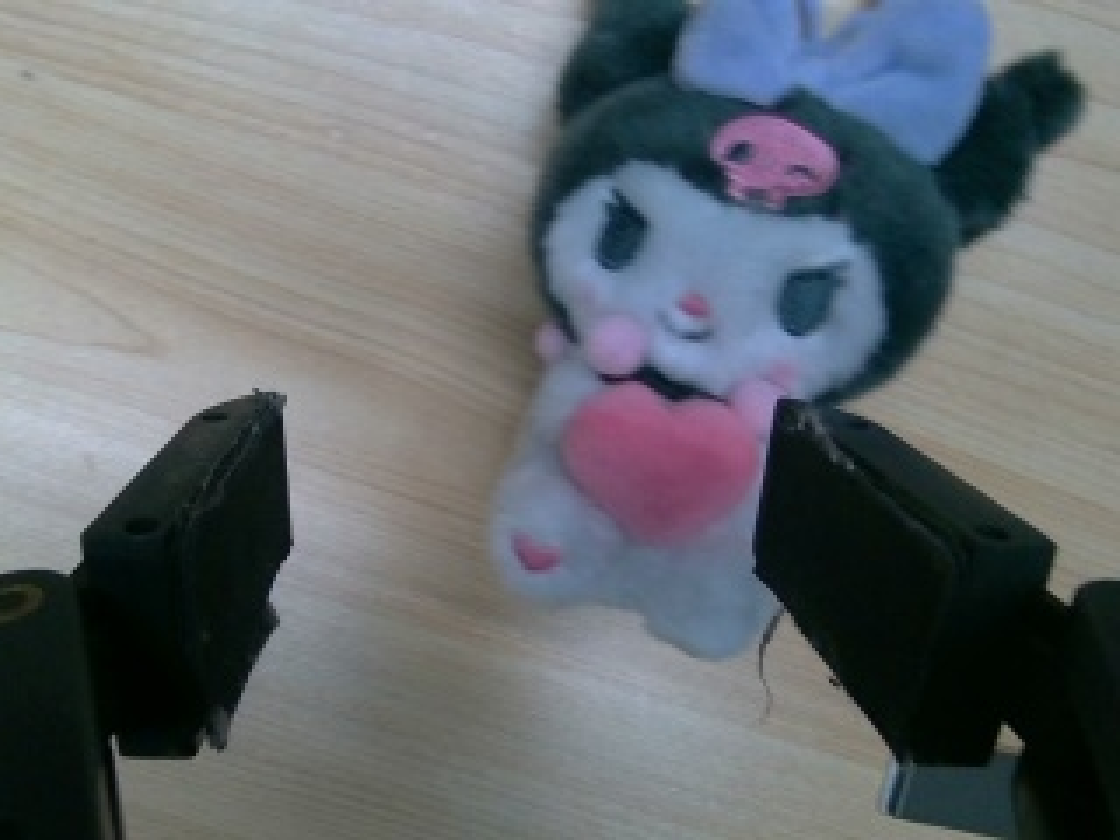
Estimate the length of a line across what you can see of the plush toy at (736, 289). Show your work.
True span ≈ 6.7 cm
Endpoints: (539, 186), (893, 371)
Span in the image = √((893 - 539)² + (371 - 186)²) = 399 px
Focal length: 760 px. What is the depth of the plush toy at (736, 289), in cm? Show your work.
Distance from the camera = focal length · true span / span in the image = 760 · 6.7 / 399 = 12.8 cm
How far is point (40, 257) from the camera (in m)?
0.163
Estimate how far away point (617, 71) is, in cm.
14.0
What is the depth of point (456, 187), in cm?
16.3
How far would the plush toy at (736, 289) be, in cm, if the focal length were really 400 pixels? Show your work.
Distance from the camera = focal length · true span / span in the image = 400 · 6.7 / 399 = 6.7 cm
